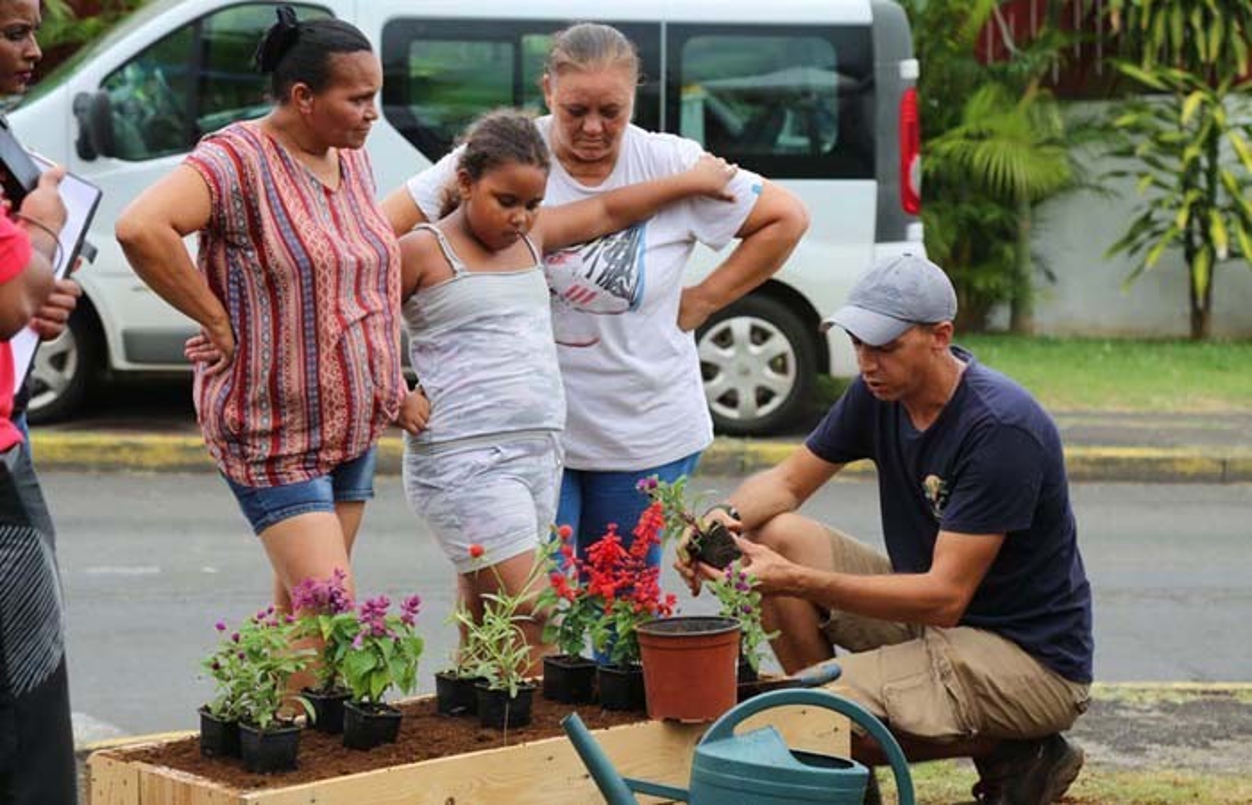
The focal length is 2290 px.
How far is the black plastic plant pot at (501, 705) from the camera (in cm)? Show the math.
Edge pixels: (475, 705), (533, 705)
Physical span ≈ 11.8 cm
Span in pixels = 533 - 475 = 58 px
Distance from the camera = focal length × physical span / span in pixels = 2290 × 11.8 / 58 = 465.9 cm
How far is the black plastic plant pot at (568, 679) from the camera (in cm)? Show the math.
Edge pixels: (542, 679), (595, 679)
Physical span ≈ 11.4 cm
Span in pixels = 595 - 542 = 53 px
Distance from the camera = focal length × physical span / span in pixels = 2290 × 11.4 / 53 = 492.6 cm
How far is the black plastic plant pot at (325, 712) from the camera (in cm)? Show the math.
Edge pixels: (301, 696), (350, 696)
Physical span ≈ 9.7 cm
Span in pixels = 350 - 301 = 49 px
Distance from the camera = focal length × physical span / span in pixels = 2290 × 9.7 / 49 = 453.3 cm
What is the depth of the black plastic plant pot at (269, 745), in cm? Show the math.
Edge pixels: (238, 748), (299, 748)
Physical span ≈ 11.4 cm
Span in pixels = 299 - 238 = 61 px
Distance from the camera = focal length × physical span / span in pixels = 2290 × 11.4 / 61 = 428.0 cm
